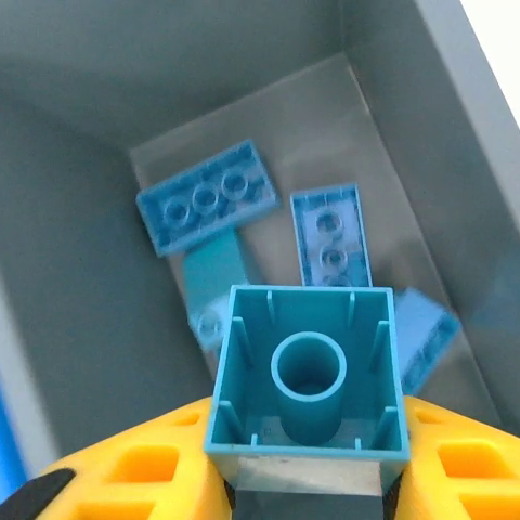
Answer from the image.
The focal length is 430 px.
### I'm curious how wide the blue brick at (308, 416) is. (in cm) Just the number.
3.2

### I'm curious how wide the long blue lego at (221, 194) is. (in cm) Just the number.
3.3

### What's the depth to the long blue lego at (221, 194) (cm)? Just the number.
20.5

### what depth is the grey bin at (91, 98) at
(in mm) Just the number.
179

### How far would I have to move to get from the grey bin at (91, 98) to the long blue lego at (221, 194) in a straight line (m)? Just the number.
0.068

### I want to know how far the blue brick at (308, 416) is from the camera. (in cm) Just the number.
7.5

